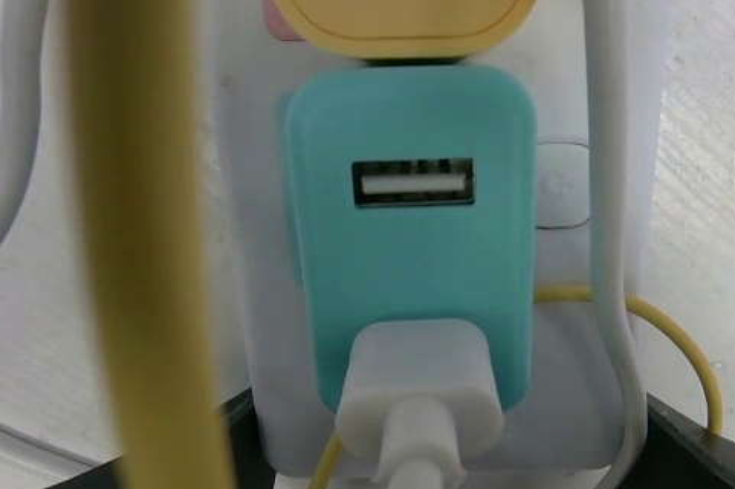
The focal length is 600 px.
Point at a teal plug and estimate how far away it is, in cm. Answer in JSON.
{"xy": [411, 159], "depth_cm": 9.2}
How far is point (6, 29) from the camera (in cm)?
11.2
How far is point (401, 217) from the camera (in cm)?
9.4
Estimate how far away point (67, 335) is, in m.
0.135
